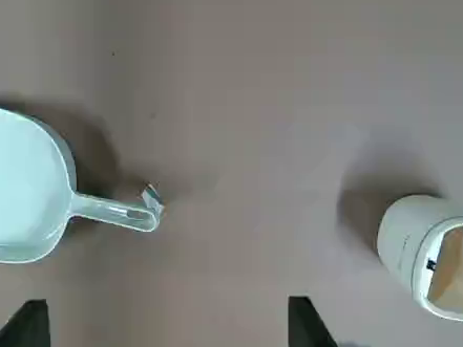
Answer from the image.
1. Which direction and how far sideways to align the fingertips with the dustpan handle? In centimetres, please. No need to be exact. Write numbers in words.
Left: eight centimetres.
